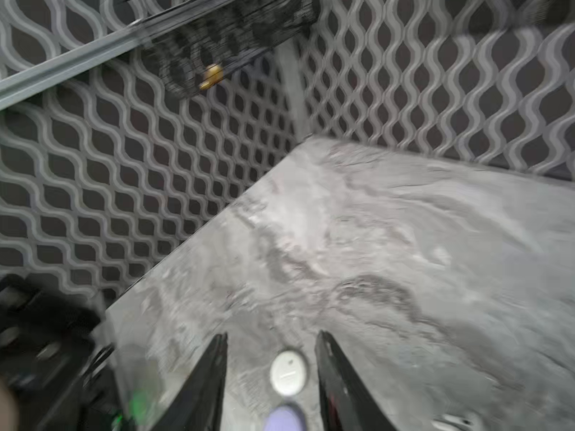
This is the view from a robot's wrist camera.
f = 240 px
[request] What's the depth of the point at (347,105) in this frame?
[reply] Around 67.3 centimeters
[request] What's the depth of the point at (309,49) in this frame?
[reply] Around 64.7 centimeters
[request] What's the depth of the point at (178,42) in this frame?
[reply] Around 49.1 centimeters
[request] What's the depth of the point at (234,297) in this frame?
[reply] Around 44.8 centimeters
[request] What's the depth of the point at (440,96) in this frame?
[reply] Around 51.5 centimeters
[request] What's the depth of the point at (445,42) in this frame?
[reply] Around 45.8 centimeters
